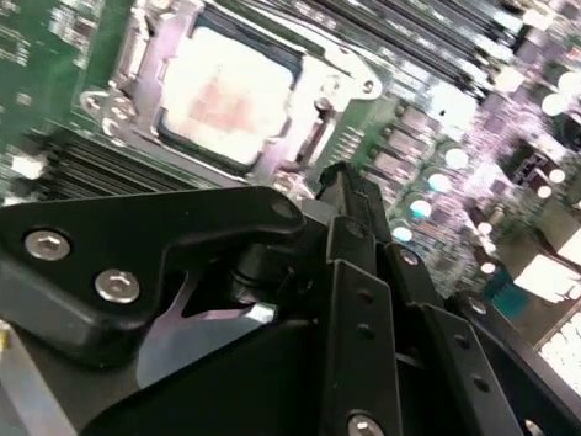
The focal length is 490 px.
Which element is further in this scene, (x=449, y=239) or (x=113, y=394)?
(x=449, y=239)

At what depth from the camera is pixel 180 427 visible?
2.46 inches

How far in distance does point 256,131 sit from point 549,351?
0.15 m

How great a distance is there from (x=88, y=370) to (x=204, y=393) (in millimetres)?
18

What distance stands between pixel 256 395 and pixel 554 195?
0.19m

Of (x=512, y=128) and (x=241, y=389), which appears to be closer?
(x=241, y=389)

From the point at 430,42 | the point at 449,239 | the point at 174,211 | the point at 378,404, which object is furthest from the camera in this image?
the point at 449,239

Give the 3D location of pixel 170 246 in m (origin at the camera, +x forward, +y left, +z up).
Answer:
(0.088, 0.021, -0.005)

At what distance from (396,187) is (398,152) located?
0.059 feet

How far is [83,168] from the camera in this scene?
0.21m

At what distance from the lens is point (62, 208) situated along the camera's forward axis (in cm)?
8.3

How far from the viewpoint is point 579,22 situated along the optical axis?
0.17m

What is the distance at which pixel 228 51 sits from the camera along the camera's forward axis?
0.18 meters

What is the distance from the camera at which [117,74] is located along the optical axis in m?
0.19

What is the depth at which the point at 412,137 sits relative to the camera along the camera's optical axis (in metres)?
0.20

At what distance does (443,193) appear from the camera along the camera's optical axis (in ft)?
0.70

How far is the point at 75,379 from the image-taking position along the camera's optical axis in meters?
0.07

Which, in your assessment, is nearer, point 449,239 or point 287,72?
point 287,72

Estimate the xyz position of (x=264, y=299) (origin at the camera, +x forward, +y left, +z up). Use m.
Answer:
(0.114, 0.006, -0.019)

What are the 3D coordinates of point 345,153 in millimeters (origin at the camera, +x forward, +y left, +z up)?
(206, -23, 27)

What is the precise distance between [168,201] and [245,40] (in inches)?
4.02

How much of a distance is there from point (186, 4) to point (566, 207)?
0.17 meters

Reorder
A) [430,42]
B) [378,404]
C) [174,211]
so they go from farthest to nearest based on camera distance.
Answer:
[430,42] > [174,211] > [378,404]
